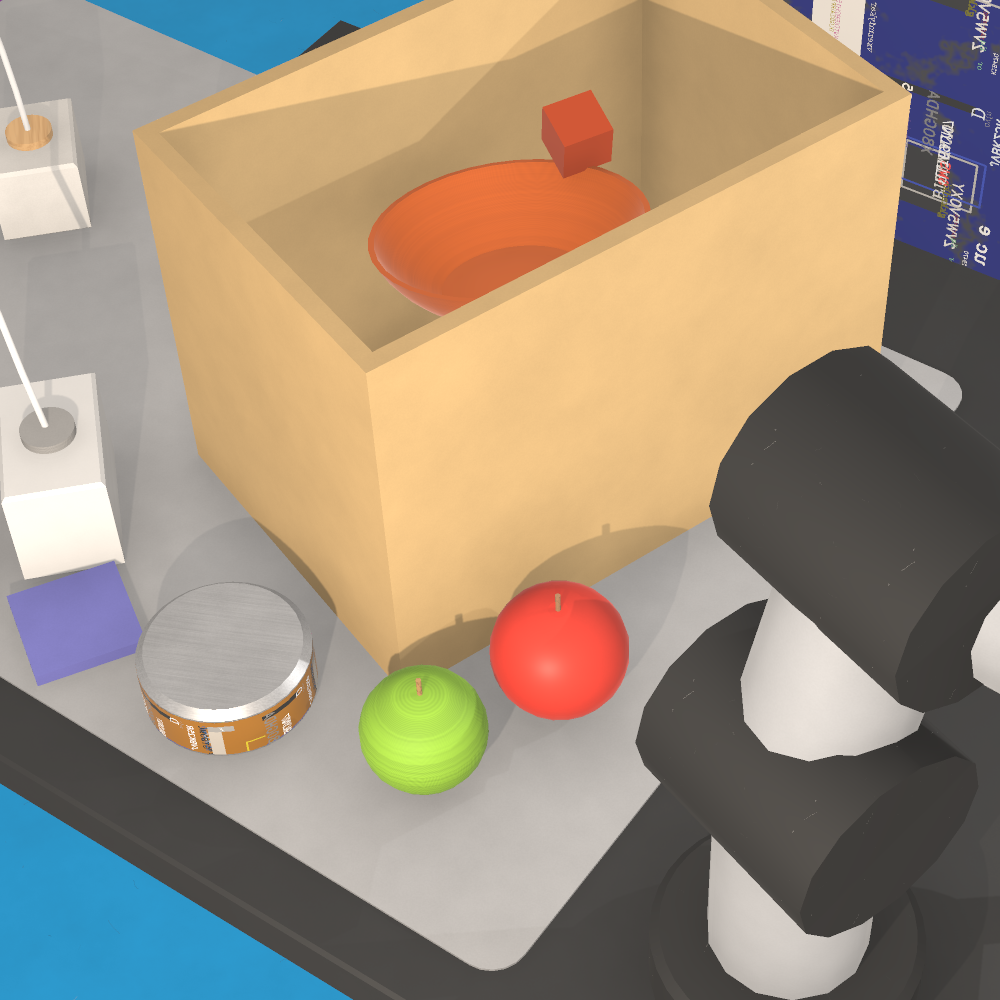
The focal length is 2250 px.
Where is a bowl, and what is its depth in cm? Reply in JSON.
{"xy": [493, 227], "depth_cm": 115.1}
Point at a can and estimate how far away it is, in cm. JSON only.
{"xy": [227, 668], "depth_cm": 106.5}
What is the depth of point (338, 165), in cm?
112.4
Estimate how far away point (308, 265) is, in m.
1.155
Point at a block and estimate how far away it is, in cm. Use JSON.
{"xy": [577, 133], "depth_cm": 111.7}
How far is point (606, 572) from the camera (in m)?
1.136
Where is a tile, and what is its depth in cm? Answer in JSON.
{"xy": [75, 622], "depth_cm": 112.4}
